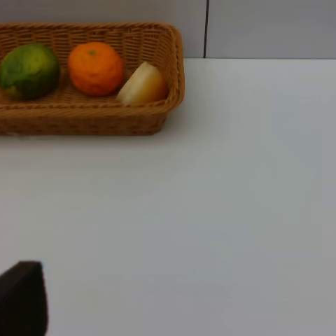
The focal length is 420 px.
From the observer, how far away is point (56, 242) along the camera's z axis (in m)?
0.44

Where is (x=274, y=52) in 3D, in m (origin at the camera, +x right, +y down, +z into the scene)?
(0.169, -0.182, 0.665)

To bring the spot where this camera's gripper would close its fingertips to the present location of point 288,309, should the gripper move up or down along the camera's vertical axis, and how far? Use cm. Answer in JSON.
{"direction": "down", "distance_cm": 9.8}

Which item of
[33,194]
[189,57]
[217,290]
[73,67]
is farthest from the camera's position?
[189,57]

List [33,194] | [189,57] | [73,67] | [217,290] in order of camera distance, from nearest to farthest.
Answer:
[217,290] → [33,194] → [73,67] → [189,57]

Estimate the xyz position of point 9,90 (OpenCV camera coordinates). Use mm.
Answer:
(-197, -97, 542)

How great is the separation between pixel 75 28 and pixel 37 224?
0.30 m

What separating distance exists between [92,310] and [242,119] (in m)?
0.32

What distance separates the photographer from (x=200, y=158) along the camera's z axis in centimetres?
52.4

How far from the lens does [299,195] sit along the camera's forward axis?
0.48 m

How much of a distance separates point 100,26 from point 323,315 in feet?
1.54

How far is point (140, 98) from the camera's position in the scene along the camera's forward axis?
51.0 centimetres

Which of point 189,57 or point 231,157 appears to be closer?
point 231,157

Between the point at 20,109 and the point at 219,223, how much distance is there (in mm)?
257

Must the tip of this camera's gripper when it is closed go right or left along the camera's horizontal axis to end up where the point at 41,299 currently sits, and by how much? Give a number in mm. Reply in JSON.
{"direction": "left", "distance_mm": 45}

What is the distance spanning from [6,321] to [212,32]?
0.60 meters

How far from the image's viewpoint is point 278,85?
62.7 centimetres

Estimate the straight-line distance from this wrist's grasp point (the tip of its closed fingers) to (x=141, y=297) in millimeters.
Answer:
293

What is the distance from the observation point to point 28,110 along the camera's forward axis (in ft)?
1.59

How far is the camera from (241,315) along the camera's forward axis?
382 mm

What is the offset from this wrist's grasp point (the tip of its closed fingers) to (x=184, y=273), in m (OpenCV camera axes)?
(0.006, 0.072, 0.294)

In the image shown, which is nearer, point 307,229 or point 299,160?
point 307,229

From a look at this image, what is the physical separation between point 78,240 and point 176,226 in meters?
0.10

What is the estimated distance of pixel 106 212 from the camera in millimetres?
467

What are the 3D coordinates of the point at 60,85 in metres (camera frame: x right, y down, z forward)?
(-0.149, -0.115, 0.600)

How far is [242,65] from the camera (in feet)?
2.18

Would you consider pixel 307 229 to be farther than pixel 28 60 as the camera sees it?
No
